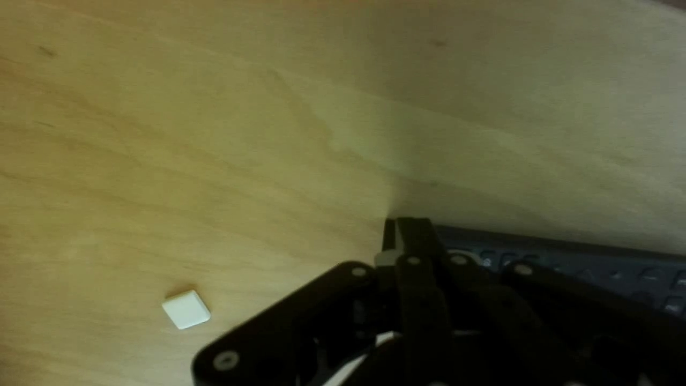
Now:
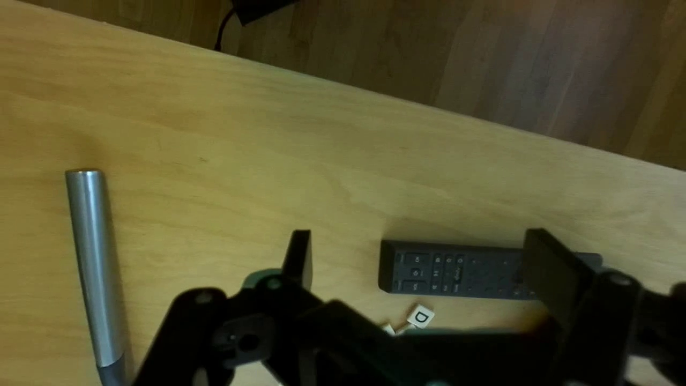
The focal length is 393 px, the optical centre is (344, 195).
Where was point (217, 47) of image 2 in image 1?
out of view
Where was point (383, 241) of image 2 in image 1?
[390, 221]
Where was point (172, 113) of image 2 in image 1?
out of view
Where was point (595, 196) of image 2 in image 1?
out of view
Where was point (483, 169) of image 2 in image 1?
[594, 93]
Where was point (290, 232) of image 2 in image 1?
[222, 199]
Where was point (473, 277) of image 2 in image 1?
hidden
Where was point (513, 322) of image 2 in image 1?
hidden
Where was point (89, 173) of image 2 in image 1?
out of view
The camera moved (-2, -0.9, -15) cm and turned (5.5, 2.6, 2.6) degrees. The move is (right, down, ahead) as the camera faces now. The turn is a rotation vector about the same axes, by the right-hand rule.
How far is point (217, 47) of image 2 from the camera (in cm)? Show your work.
Same point in image 1: out of view, so can't triangulate
Estimated depth ≈ 104.2 cm
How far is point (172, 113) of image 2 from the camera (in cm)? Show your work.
Same point in image 1: out of view, so can't triangulate
Estimated depth ≈ 29.8 cm
